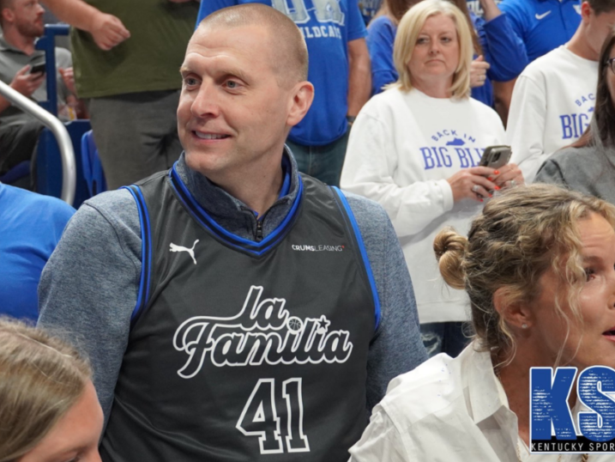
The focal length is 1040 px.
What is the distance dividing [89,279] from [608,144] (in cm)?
179

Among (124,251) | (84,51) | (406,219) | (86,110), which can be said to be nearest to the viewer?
(124,251)

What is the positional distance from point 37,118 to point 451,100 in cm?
199

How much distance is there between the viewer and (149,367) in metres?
2.16

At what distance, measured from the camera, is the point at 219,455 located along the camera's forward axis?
2.13m

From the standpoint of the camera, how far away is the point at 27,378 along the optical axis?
1.45 meters

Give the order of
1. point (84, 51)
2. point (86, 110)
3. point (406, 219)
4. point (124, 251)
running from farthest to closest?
point (86, 110)
point (84, 51)
point (406, 219)
point (124, 251)

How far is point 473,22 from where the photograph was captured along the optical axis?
4.97 metres

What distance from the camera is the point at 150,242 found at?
217 cm

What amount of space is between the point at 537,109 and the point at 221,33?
6.56 feet

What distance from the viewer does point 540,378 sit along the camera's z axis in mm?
1994

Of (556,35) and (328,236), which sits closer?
(328,236)

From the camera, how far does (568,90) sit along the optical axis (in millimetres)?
4058

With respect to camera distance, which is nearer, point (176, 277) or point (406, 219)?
point (176, 277)

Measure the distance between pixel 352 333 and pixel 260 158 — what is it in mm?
453

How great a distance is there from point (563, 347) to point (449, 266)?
347 millimetres

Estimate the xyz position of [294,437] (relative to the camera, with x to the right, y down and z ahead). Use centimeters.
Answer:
(-3, 43, 218)

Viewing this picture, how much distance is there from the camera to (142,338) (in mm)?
2163

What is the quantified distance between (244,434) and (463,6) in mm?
2930

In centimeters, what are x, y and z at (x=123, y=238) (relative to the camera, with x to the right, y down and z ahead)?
(-38, 2, 216)

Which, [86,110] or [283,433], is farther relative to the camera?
[86,110]

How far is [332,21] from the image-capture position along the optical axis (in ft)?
14.1

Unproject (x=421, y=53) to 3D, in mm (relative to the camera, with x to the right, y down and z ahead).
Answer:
(438, -682, 4030)
